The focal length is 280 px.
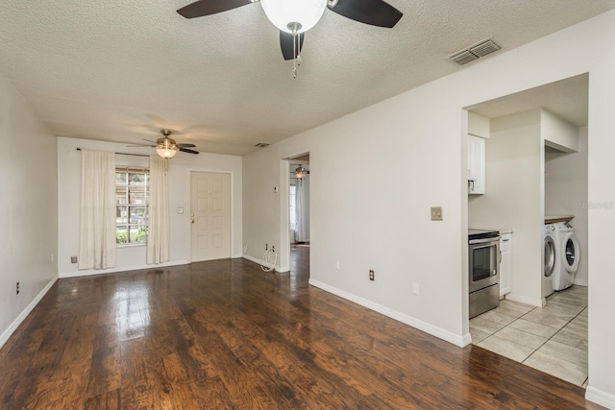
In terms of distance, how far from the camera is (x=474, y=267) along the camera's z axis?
3129 mm

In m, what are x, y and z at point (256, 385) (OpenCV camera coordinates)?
(-0.36, 1.28, 2.00)

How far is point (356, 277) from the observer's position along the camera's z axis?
3.68 m

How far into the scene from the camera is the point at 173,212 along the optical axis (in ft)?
19.6

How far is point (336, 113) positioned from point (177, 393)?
3.31 m

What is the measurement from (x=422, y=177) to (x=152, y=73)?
276 cm

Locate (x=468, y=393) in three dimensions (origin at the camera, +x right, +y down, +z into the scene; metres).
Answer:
(1.09, 1.27, 1.90)

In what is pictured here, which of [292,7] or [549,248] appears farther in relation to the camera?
[549,248]

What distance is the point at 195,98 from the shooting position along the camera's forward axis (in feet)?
10.4

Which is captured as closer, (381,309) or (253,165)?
(381,309)

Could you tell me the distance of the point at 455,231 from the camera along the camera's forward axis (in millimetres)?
2617

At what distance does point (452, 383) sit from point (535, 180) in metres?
2.83

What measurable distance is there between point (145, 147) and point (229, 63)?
13.5 feet

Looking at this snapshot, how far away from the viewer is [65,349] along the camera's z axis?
2502 millimetres

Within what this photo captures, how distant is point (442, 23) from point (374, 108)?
59.6 inches

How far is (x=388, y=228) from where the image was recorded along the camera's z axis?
3232 millimetres

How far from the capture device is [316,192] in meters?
4.38

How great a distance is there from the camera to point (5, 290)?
2.66 metres

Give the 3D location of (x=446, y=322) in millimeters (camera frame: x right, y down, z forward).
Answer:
(1318, 1113, 2676)

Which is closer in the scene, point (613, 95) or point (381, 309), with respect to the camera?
point (613, 95)

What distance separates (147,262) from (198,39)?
4.94 metres

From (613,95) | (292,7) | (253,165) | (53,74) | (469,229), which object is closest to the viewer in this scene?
(292,7)

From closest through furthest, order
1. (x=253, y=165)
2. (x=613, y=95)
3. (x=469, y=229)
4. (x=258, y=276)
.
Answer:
(x=613, y=95) → (x=469, y=229) → (x=258, y=276) → (x=253, y=165)
